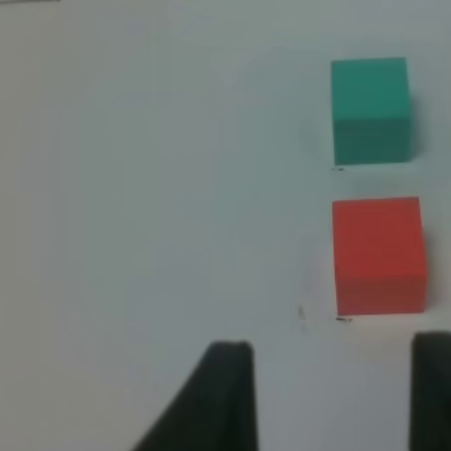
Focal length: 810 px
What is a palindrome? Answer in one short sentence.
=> A palindrome is a word or phrase that reads the same forwards and backwards.
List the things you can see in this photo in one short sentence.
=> There is a teal cube, a red cube and two dark gripper fingers over a pale surface.
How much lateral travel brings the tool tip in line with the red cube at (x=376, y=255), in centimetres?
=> right 3.8
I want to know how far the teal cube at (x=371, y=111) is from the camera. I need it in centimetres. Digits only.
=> 39.9
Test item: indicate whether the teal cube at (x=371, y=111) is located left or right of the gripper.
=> right
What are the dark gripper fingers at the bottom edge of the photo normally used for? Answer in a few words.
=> Grasping and holding objects
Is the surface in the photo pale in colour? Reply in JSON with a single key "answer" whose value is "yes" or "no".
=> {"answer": "yes"}
